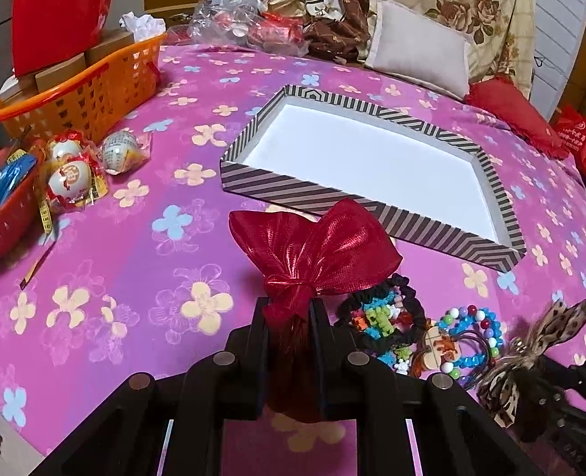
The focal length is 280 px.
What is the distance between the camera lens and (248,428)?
0.458ft

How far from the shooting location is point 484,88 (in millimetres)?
710

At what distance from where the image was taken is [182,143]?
311mm

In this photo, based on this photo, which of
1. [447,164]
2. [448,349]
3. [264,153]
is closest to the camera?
[448,349]

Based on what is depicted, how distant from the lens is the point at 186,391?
0.06 metres

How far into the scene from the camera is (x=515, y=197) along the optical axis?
349mm

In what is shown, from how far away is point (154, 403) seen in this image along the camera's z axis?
0.06 metres

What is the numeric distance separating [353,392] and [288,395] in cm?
3.8

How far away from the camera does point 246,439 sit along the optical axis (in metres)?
0.13

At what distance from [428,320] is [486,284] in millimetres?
101

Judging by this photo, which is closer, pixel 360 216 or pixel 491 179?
pixel 360 216

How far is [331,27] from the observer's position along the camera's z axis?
2.352 ft

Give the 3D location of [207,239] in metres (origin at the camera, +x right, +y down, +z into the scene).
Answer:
(-0.073, 0.001, 0.227)

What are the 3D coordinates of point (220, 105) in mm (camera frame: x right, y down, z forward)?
(-113, -211, 393)

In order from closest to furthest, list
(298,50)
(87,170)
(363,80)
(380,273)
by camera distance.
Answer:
(380,273) < (87,170) < (363,80) < (298,50)

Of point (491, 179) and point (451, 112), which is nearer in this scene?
point (491, 179)

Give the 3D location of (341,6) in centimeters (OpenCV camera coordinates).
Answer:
(17.2, -80.0, 69.4)

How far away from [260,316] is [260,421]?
9.4 centimetres

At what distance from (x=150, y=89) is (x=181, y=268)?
1.234ft

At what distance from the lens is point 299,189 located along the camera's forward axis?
237 mm

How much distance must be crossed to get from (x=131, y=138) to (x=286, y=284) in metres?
0.26

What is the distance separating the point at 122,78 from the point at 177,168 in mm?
212
